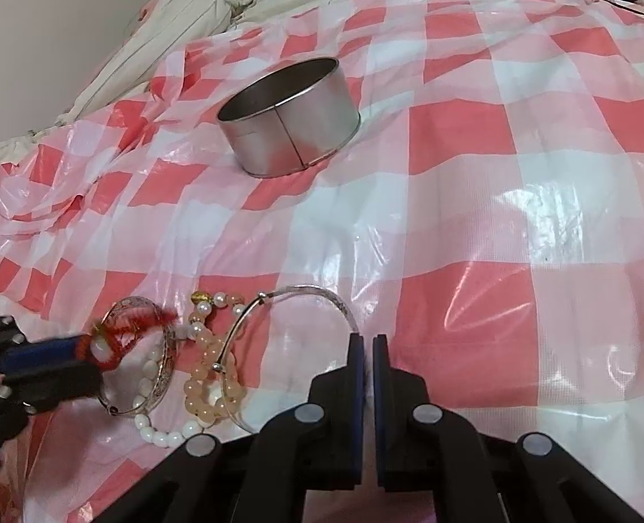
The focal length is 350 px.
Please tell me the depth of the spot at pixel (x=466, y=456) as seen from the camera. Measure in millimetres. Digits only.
60

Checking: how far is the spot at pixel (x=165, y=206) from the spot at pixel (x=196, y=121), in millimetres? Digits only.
131

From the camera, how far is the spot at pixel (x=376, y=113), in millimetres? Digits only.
229

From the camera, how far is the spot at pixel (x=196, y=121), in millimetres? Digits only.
318

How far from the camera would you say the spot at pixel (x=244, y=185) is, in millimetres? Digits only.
241

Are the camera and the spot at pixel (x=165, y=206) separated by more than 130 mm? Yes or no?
yes

